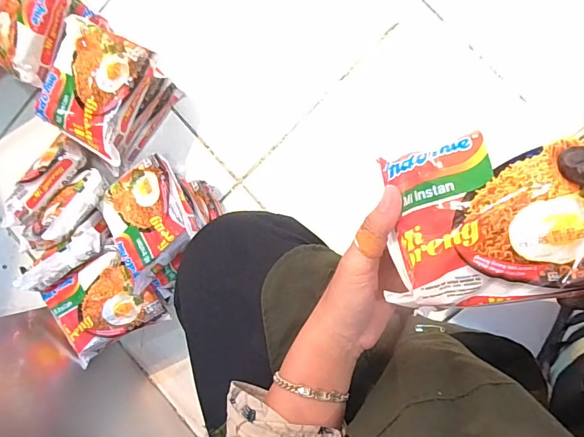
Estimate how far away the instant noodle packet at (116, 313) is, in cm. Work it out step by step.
Endpoints: (62, 332), (175, 259)
Real size ≈ 16.1 cm
Size in pixels = √((175 - 62)² + (332 - 259)²) = 135 px
Focal length ≈ 420 px
Depth = focal length × real size / size in pixels = 420 × 16.1 / 135 = 50.1 cm
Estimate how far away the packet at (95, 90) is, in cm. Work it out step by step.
Endpoints: (114, 32), (73, 140)
Real size ≈ 13.2 cm
Size in pixels = √((114 - 73)² + (140 - 32)²) = 116 px
Depth = focal length × real size / size in pixels = 420 × 13.2 / 116 = 47.8 cm
